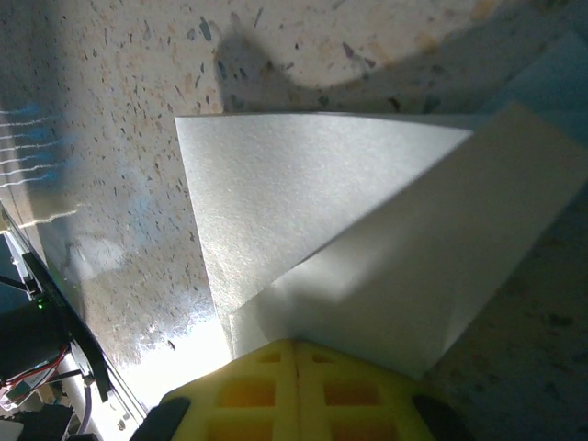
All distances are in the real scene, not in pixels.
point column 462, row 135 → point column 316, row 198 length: 3.0 centimetres.
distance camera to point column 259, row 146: 7.6 centimetres.
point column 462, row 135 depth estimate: 4.8 centimetres.
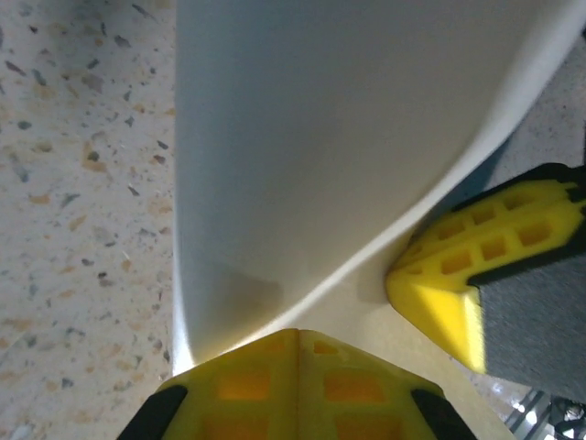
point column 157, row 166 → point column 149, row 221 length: 1.2 centimetres.
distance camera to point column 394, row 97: 12.0 centimetres.
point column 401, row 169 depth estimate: 12.9 centimetres.
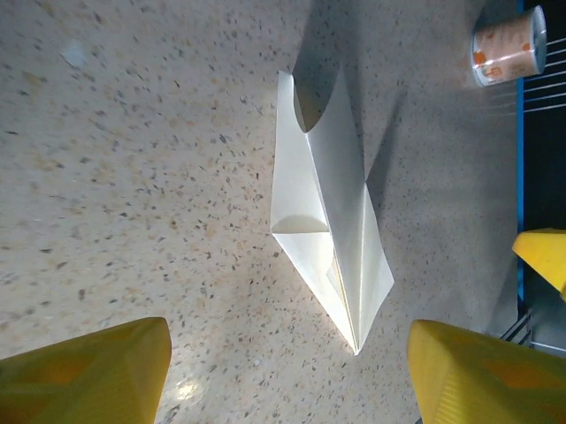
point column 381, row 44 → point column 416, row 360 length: 26.9 centimetres.
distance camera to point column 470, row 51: 42.0 centimetres.
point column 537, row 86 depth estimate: 61.0 centimetres.
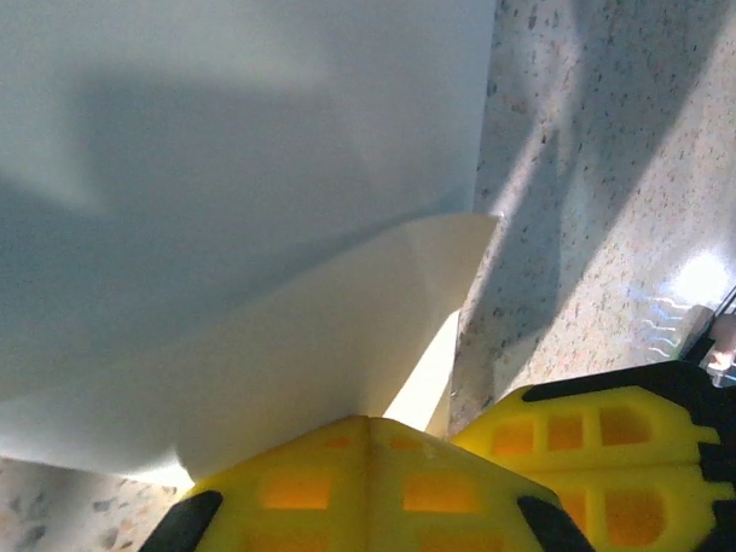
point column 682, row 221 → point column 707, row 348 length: 21.7 centimetres.
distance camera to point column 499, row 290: 12.0 centimetres.
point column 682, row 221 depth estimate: 23.6 centimetres.
